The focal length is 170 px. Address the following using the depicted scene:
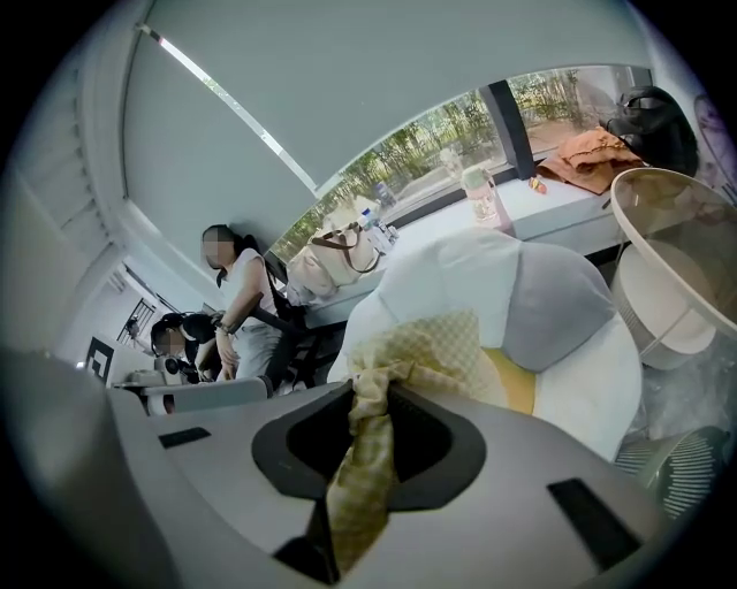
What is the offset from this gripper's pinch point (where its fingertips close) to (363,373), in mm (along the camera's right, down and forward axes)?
(1, -7, -6)

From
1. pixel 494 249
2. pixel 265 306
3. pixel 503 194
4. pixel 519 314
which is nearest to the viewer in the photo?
pixel 519 314

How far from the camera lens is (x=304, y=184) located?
688 millimetres

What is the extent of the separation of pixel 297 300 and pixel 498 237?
3.160ft

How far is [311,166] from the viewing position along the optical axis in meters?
0.62

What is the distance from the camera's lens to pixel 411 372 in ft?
0.33

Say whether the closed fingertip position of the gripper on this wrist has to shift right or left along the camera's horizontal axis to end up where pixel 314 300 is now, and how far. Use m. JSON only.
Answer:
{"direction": "left", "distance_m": 0.316}

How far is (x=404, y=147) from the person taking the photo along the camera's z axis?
0.81 meters

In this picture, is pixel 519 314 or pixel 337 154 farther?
pixel 337 154

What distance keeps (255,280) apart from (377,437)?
2.873 feet

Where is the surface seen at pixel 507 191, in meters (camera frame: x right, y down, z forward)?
(0.553, -0.436, 0.539)

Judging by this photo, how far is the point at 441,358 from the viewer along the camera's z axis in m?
0.11

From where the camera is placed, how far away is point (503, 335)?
0.44 meters

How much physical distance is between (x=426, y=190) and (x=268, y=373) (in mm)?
1246

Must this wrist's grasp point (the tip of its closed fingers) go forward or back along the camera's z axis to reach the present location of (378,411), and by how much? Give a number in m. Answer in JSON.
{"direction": "back", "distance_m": 0.018}

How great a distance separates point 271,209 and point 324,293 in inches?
21.88

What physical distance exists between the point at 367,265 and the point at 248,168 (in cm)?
78.5

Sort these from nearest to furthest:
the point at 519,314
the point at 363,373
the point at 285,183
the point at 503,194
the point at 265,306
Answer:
the point at 363,373, the point at 519,314, the point at 503,194, the point at 285,183, the point at 265,306

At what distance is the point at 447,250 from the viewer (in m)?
0.49

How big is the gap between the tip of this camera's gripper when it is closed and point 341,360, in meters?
0.57

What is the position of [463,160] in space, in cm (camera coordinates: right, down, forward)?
(51.7, -78.2, 76.7)

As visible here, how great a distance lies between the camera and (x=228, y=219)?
88.2cm

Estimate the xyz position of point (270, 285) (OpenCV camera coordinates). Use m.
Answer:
(-0.602, -0.069, 0.931)

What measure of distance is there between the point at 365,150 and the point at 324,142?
171mm

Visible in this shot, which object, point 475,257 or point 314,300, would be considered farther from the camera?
point 314,300

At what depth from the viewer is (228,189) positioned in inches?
28.22

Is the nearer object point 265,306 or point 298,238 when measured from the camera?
point 265,306
